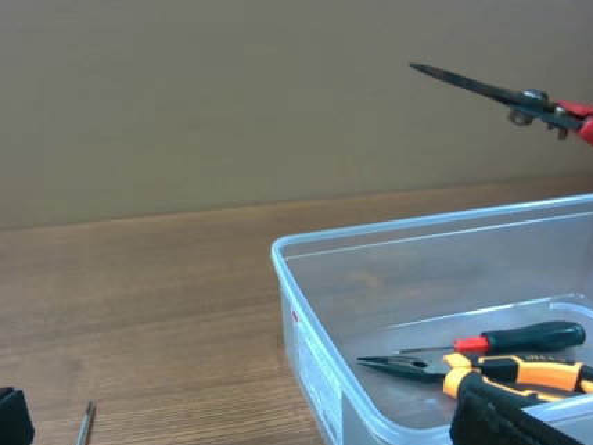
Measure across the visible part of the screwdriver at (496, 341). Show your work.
Real size ≈ 13.9 cm
Edge pixels: (398, 353), (584, 332)
Size in pixels = sqrt((584 - 398)^2 + (353 - 332)^2) = 187 px
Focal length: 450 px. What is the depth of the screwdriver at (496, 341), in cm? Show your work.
Depth = focal length * real size / size in pixels = 450 * 13.9 / 187 = 33.4 cm
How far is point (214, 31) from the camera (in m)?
0.525
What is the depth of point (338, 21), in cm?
54.3
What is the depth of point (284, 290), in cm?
28.8
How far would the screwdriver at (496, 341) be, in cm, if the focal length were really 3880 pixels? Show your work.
Depth = focal length * real size / size in pixels = 3880 * 13.9 / 187 = 288.4 cm
